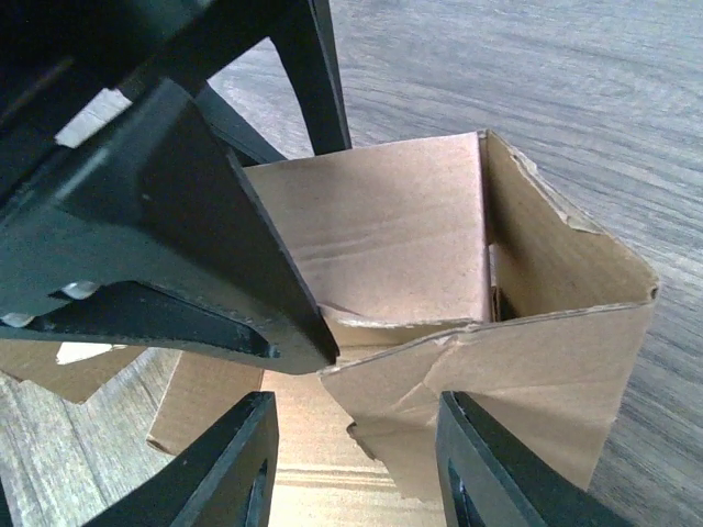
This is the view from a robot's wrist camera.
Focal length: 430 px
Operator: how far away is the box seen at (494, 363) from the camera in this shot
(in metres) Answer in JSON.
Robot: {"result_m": 0.083}
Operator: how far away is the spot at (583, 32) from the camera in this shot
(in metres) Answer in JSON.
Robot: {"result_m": 0.278}
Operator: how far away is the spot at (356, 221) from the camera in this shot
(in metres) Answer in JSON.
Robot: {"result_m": 0.106}
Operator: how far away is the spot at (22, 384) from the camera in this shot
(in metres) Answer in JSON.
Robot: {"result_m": 0.250}
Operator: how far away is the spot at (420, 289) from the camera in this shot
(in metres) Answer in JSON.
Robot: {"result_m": 0.089}
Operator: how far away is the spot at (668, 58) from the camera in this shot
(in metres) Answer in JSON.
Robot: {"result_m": 0.242}
